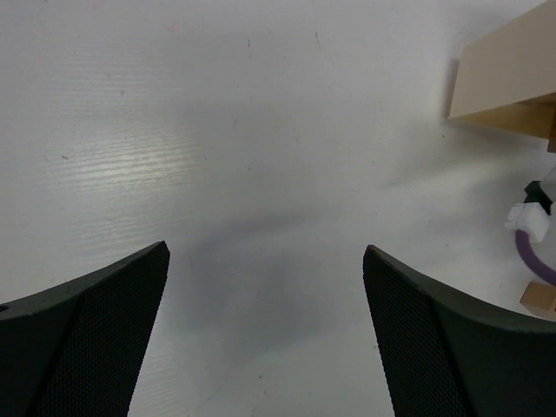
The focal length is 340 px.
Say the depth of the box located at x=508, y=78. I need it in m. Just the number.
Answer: 0.269
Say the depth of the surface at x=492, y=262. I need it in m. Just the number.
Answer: 0.368
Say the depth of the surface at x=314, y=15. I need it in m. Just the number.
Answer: 0.303
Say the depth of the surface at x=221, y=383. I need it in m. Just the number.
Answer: 0.288
